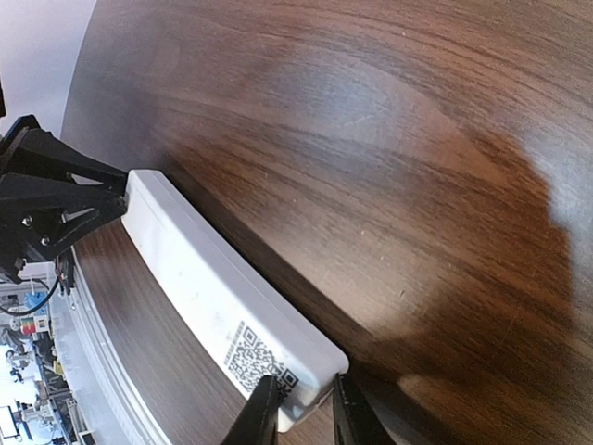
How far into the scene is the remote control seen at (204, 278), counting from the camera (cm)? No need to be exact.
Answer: Close to 11 centimeters.
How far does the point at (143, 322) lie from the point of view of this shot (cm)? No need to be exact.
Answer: 20 centimeters from the camera.
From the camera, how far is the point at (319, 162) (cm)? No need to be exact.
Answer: It's about 10 centimeters away.
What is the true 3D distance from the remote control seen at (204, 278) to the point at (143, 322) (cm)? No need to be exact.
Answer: Somewhere around 13 centimeters.
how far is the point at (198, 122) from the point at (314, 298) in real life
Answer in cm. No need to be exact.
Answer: It's about 10 centimeters.
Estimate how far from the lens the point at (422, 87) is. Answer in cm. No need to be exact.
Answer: The point at (422, 87) sits about 8 centimeters away.
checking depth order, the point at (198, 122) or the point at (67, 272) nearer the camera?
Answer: The point at (198, 122), it seems.
